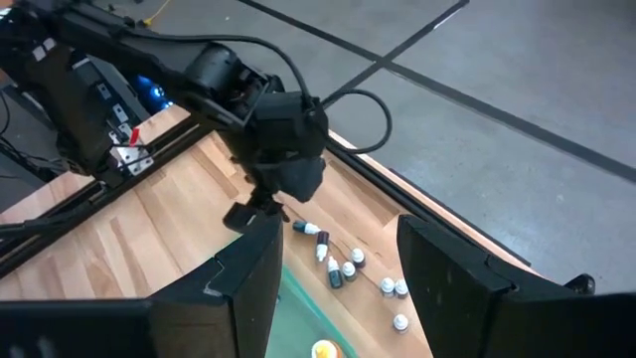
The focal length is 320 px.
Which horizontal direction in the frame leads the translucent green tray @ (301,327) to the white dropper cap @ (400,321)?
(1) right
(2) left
(1) right
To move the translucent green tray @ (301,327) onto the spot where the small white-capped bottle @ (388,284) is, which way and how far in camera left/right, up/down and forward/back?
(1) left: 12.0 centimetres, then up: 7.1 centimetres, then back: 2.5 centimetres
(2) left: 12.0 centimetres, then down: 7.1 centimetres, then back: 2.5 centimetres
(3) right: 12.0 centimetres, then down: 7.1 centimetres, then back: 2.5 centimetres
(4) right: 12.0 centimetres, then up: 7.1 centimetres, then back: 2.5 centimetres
(4) right: 12.0 centimetres, then up: 7.1 centimetres, then back: 2.5 centimetres
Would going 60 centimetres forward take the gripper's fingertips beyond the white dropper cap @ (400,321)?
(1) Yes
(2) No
(1) Yes
